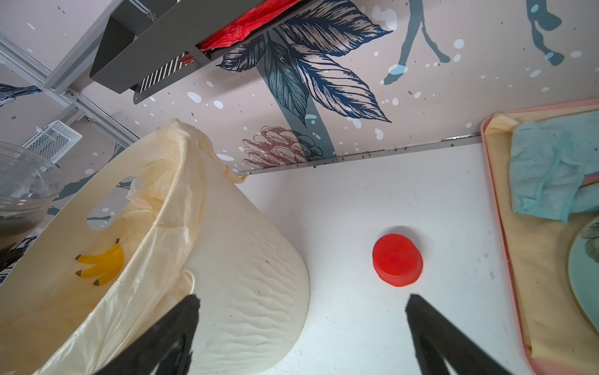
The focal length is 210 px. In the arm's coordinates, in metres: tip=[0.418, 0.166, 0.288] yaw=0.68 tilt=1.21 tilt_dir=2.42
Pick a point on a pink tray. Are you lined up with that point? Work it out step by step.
Pink tray: pixel (493, 194)
Spot straight below the gripper: (386, 356)
Gap right in the picture ≈ 0.204 m
Gap up in the picture ≈ 0.179 m
Picture right, in the arm's axes = (cos(yaw), sin(yaw)) = (cos(0.68), sin(0.68)) = (0.778, 0.629)
Picture up, in the arm's axes = (-sin(yaw), cos(yaw)) = (-0.629, 0.778)
Move = gap right × picture right + gap up × picture up = 0.204 × (0.778, 0.629) + 0.179 × (-0.629, 0.778) = (0.046, 0.268) m
Goal = tip + move = (0.418, 0.166) + (0.046, 0.268) = (0.464, 0.434) m
Length of the move = √(0.046² + 0.268²) = 0.272 m
Lined up (within 0.02 m)? 0.272 ≥ 0.02, so no
